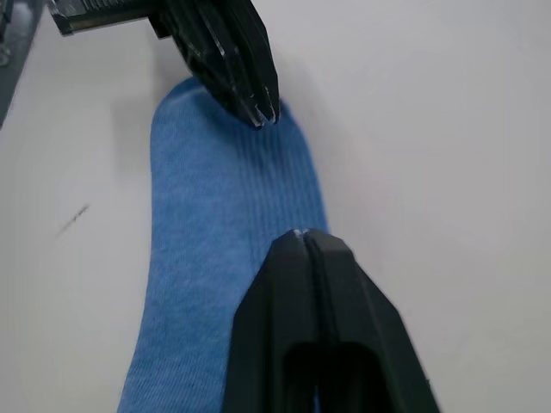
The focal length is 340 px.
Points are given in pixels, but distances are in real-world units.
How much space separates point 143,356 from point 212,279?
33 mm

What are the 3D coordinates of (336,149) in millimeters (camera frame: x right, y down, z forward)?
(31, -28, 171)

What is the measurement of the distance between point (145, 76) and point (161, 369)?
0.163 m

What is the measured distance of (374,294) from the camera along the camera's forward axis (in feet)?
0.221

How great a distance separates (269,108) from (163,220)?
63 mm

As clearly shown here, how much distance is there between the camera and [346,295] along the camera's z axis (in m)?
0.065

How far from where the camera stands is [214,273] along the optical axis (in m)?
0.123

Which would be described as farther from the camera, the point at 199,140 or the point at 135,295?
the point at 199,140

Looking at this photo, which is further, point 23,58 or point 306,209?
point 23,58

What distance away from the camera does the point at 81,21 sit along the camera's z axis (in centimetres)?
14.2

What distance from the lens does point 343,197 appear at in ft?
0.501

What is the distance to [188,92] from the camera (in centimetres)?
17.6

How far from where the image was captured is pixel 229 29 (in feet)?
0.438

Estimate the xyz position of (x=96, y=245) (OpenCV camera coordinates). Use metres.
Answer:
(-0.070, 0.016, 0.133)

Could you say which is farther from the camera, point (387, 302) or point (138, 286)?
point (138, 286)

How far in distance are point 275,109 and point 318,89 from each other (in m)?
0.078

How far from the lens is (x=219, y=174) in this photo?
0.149m

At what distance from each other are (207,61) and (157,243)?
74mm

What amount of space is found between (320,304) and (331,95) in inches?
6.34

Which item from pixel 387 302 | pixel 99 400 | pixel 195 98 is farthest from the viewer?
pixel 195 98

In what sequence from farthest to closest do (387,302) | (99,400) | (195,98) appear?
(195,98) → (99,400) → (387,302)

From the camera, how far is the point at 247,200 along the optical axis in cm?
14.4

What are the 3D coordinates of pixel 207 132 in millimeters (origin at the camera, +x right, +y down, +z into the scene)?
(-33, -35, 162)
